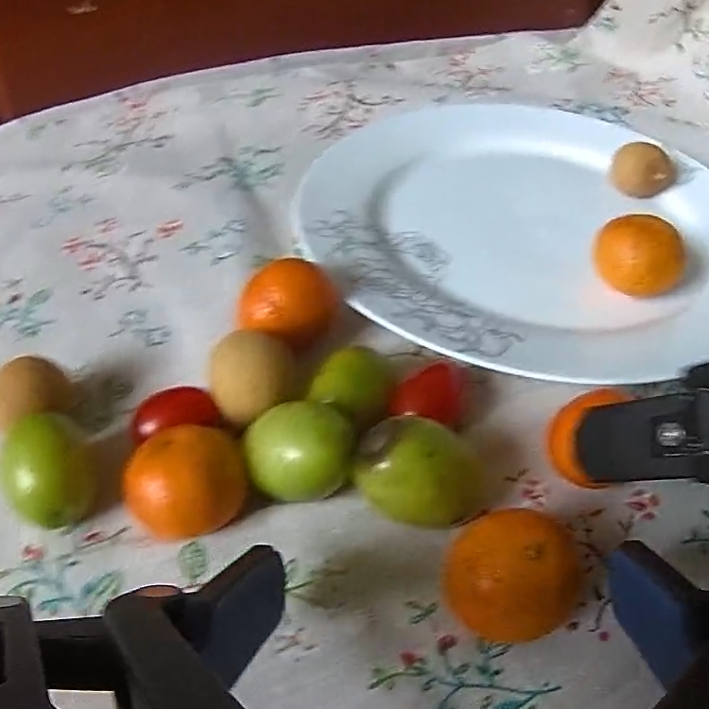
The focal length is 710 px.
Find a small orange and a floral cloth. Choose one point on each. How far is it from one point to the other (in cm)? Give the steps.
Small orange: pixel (510, 580), depth ≈ 15.7 cm
Floral cloth: pixel (100, 234), depth ≈ 27.9 cm
Difference in the image plane ≈ 20.2 cm
Depth difference = 27.9 - 15.7 = 12.2 cm
Straight-line distance = √(difference in the image plane² + depth difference²) = √(20.2² + 12.2²) = 23.6 cm
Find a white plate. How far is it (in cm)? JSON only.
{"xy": [452, 221], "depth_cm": 29.3}
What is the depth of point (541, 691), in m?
0.160
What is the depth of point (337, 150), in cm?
31.1
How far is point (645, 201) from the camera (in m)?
0.320
